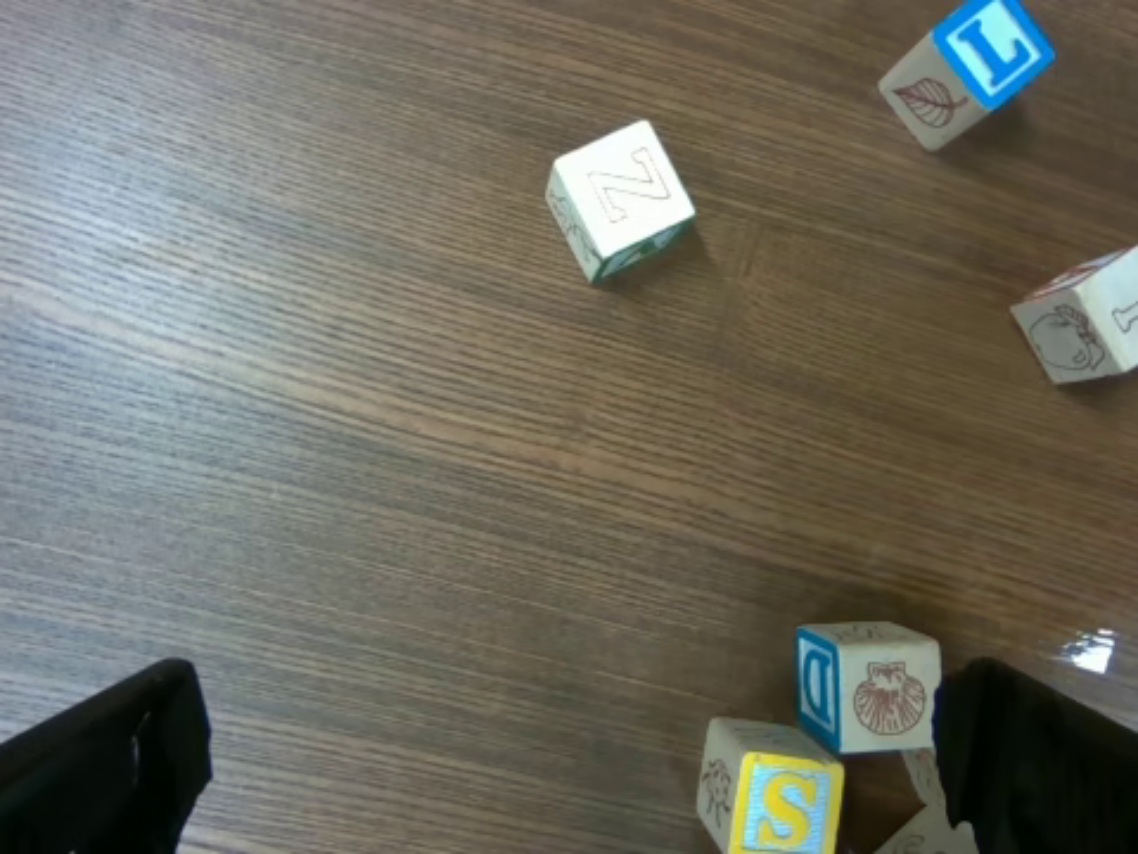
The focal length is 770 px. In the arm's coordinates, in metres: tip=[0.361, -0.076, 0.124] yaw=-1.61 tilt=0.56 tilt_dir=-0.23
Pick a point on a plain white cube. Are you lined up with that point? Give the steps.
Plain white cube: pixel (1108, 311)
Going straight down, the gripper lands at: (524, 583)
Gap right in the image ≈ 0.171 m
Gap up in the image ≈ 0.083 m
Image right, in the arm's axes = (cos(yaw), sin(yaw)) = (cos(-1.61), sin(-1.61)) = (-0.039, -0.999)
Image up, in the arm's axes = (-sin(yaw), cos(yaw)) = (0.999, -0.039)
Move = gap right × image right + gap up × image up = 0.171 × (-0.039, -0.999) + 0.083 × (0.999, -0.039) = (0.076, -0.174) m
Goal = tip + move = (0.361, -0.076) + (0.076, -0.174) = (0.437, -0.250) m
Length of the move = √(0.076² + (-0.174)²) = 0.190 m
Lined up (within 0.02 m)? 0.190 ≥ 0.02, so no
